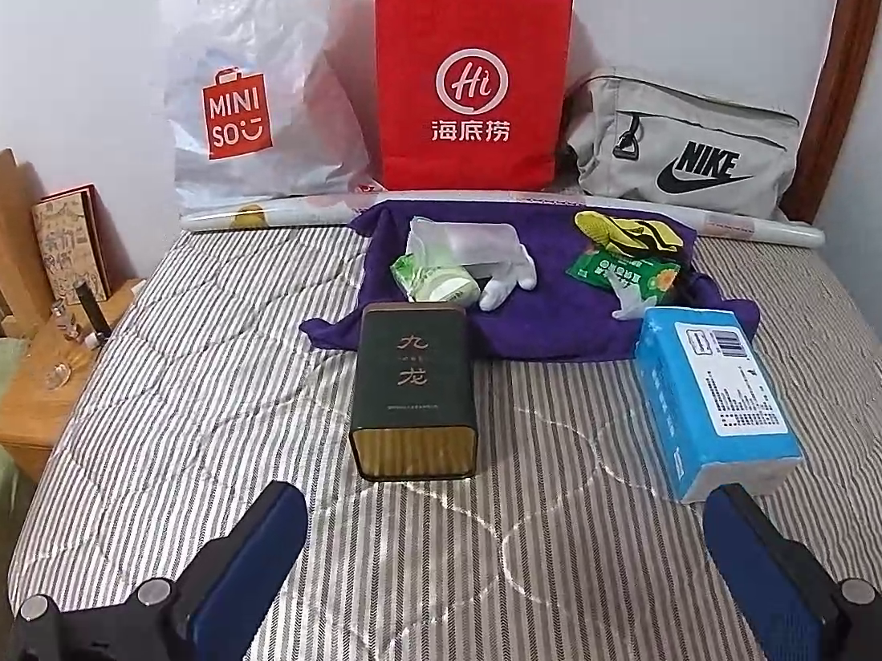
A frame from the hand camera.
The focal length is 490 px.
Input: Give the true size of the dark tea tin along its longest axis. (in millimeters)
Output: approx. 131 millimeters
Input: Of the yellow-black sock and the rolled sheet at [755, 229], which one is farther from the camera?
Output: the rolled sheet
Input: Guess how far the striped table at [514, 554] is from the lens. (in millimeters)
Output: approx. 301 millimeters
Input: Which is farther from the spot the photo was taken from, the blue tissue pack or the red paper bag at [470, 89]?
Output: the red paper bag
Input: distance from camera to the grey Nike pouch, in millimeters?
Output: approx. 578 millimeters
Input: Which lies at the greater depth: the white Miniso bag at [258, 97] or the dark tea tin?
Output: the white Miniso bag
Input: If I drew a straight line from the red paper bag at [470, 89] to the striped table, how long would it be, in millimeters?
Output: approx. 501 millimeters
